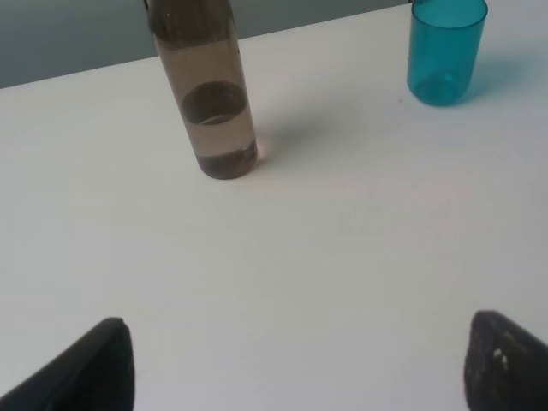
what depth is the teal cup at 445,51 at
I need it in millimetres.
480
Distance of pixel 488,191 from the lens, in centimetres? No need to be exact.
45
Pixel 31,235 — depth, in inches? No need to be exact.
18
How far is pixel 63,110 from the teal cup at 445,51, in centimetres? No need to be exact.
41
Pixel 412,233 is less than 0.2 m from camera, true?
Nope.
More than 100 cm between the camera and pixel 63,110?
Nope.
